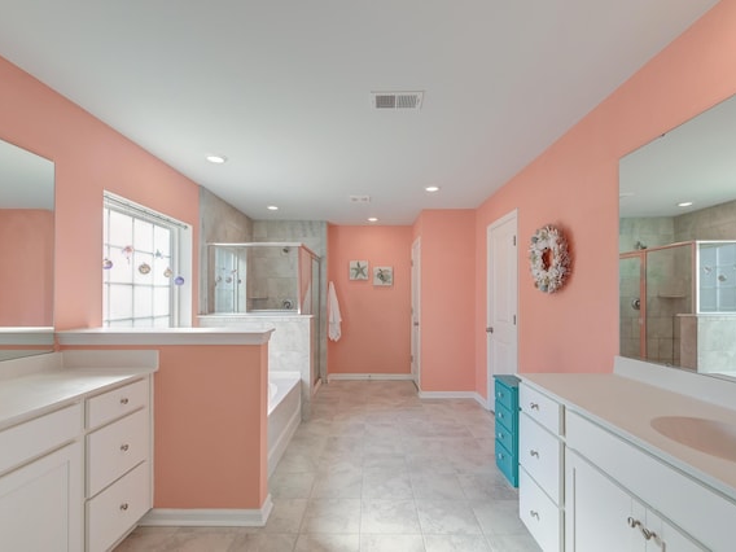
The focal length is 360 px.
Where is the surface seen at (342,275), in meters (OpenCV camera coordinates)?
(-0.40, -0.01, 5.58)

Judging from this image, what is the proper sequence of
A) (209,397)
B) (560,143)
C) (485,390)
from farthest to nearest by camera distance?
(485,390)
(560,143)
(209,397)

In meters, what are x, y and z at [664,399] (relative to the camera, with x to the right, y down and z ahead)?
(1.19, 0.50, 1.53)

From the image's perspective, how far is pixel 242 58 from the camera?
1.61 meters

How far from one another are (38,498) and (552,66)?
9.08 ft

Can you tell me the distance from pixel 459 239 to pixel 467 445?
2.41 meters

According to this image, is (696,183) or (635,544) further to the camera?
(696,183)

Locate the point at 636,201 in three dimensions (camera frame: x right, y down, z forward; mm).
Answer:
(1305, -364, 1838)

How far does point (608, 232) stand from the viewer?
2.03 metres

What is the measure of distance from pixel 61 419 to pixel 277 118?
1841mm

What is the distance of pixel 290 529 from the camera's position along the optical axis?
196cm

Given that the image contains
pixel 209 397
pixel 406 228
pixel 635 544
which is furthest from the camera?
pixel 406 228

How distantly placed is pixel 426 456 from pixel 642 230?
2.15 m

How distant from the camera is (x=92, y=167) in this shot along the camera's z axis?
210cm

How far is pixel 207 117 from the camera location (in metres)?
2.13

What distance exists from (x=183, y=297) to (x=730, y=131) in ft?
12.2

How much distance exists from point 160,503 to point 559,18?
2.97 meters

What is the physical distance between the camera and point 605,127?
6.71 feet

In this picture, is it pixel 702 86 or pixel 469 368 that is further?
pixel 469 368

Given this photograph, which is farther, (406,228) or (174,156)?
(406,228)

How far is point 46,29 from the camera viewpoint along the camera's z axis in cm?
140

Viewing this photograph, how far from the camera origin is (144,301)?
9.54ft

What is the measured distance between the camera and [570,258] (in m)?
2.42
